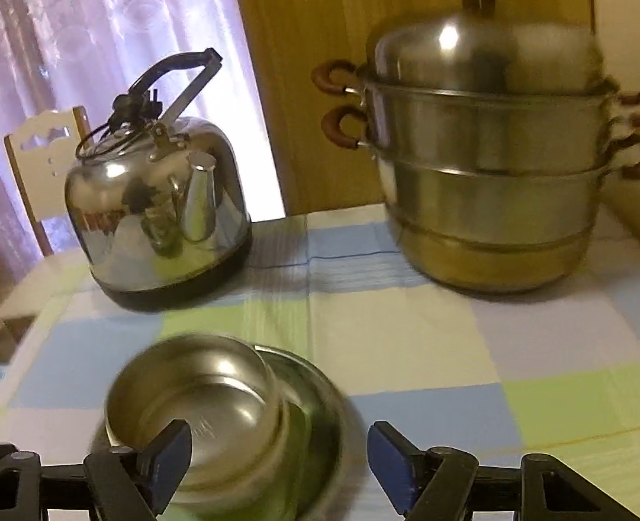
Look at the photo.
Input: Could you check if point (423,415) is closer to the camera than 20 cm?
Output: no
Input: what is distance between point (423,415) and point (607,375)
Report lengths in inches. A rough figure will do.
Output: 7 in
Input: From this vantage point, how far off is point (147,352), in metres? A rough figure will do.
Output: 0.29 m
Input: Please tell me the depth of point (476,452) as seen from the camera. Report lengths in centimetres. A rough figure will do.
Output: 30 cm
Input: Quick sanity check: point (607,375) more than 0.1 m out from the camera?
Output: yes
